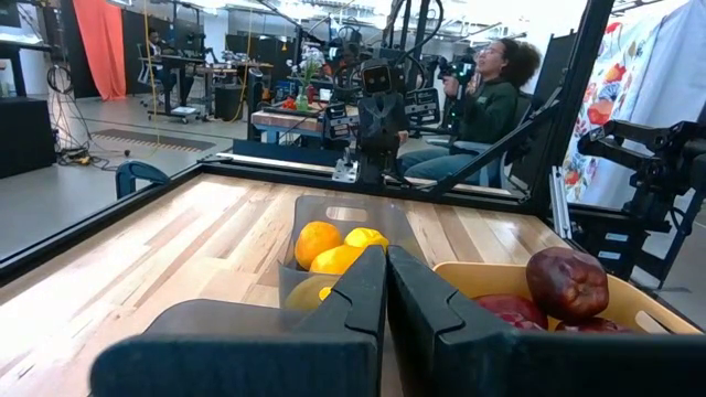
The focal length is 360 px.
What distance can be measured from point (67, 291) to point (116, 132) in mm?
4960

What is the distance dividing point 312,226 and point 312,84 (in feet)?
6.35

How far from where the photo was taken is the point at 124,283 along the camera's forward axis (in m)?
0.39

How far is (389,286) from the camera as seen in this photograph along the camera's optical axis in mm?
88

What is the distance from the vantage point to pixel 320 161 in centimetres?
176.3

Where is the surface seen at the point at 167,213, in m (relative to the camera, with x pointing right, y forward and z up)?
(-0.296, 0.559, -0.018)

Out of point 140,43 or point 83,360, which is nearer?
point 83,360

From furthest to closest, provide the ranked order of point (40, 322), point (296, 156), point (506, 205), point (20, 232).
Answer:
point (20, 232) > point (296, 156) > point (506, 205) > point (40, 322)

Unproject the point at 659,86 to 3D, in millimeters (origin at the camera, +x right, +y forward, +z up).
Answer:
(2149, 2499, 814)

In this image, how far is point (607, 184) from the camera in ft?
9.87

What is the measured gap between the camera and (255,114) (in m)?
1.78

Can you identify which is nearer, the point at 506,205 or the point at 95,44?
the point at 506,205

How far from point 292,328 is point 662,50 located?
133.95 inches

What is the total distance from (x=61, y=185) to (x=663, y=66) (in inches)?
181.99

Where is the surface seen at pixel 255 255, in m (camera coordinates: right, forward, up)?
(-0.133, 0.477, -0.072)

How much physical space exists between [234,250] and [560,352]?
48.3 centimetres

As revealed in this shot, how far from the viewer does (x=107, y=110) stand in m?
5.08

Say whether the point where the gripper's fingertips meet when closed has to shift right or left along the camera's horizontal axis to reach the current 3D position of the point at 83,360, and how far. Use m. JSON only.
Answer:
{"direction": "left", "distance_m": 0.231}

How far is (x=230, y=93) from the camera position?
17.836 feet

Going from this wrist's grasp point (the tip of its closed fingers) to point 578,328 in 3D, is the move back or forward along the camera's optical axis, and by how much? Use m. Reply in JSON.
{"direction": "forward", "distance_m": 0.189}

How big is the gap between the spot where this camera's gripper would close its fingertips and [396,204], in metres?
0.62

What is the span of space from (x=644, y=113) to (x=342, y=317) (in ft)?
11.10

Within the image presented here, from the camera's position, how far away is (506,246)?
0.59m

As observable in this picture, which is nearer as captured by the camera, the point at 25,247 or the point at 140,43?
the point at 25,247

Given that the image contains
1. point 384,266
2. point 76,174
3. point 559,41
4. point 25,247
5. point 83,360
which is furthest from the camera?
point 559,41

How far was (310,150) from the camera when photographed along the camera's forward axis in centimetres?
176.4

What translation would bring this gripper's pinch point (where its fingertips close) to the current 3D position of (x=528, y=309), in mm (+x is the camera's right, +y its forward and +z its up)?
(144, 205, -76)
